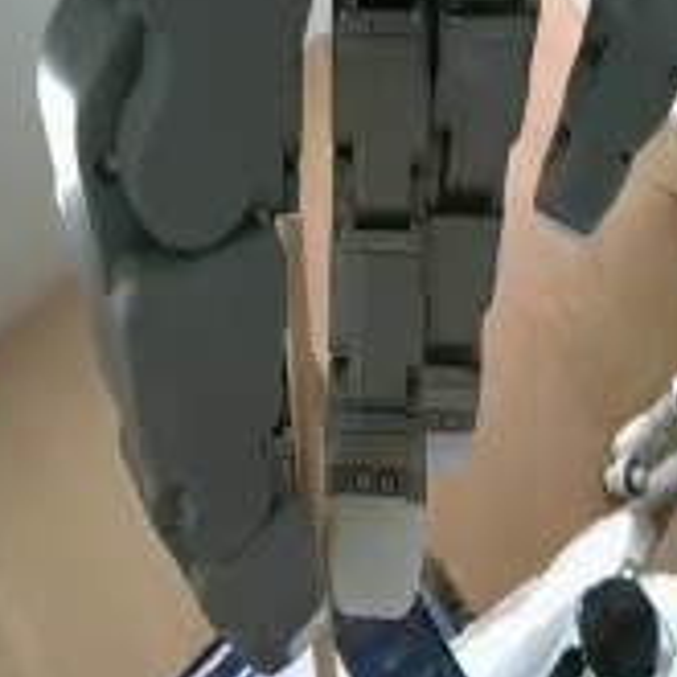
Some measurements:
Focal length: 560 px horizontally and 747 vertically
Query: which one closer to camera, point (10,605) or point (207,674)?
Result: That would be point (207,674).
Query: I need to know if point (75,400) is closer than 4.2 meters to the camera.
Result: Yes
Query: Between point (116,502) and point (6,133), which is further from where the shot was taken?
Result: Point (116,502), I'd say.
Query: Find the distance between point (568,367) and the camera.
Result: That's 2.68 meters.
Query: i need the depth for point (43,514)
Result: I'd estimate 2.40 meters.
